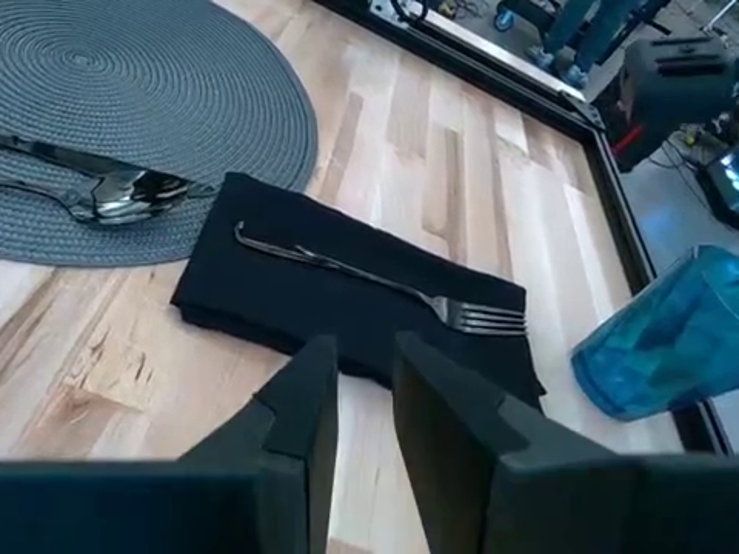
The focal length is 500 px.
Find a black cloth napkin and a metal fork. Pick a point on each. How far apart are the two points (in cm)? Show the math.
Black cloth napkin: at (274, 300), depth ≈ 29.3 cm
Metal fork: at (468, 317), depth ≈ 34.8 cm
Gap across the image ≈ 13.1 cm
Depth gap = 34.8 - 29.3 = 5.5 cm
Total distance = sqrt(gap across the image^2 + depth gap^2) = sqrt(13.1^2 + 5.5^2) = 14.2 cm
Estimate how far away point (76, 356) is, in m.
0.235
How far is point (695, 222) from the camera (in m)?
2.697
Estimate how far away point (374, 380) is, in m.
0.294
